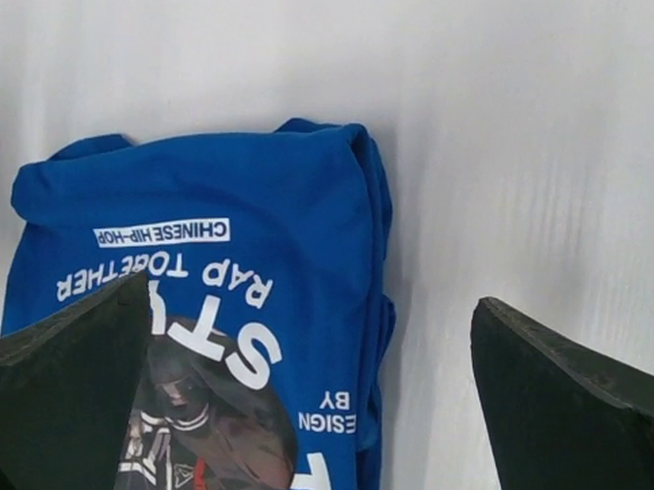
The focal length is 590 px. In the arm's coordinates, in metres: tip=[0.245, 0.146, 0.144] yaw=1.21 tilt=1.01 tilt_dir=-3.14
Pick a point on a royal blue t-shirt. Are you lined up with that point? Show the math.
Royal blue t-shirt: pixel (252, 226)
Spot straight below the gripper: (452, 288)
Error right in the picture: about -0.094 m
Error up in the picture: about 0.029 m
Picture right, in the arm's axes = (cos(yaw), sin(yaw)) = (cos(1.21), sin(1.21)) = (0.353, 0.936)
Picture up, in the arm's axes = (-sin(yaw), cos(yaw)) = (-0.936, 0.353)
Move = error right * picture right + error up * picture up = -0.094 * (0.353, 0.936) + 0.029 * (-0.936, 0.353) = (-0.060, -0.078) m
New position = tip + move = (0.245, 0.146) + (-0.060, -0.078) = (0.185, 0.068) m
Distance to move = sqrt((-0.060)^2 + (-0.078)^2) = 0.098 m
Lined up (within 0.02 m)? 0.098 >= 0.02, so no
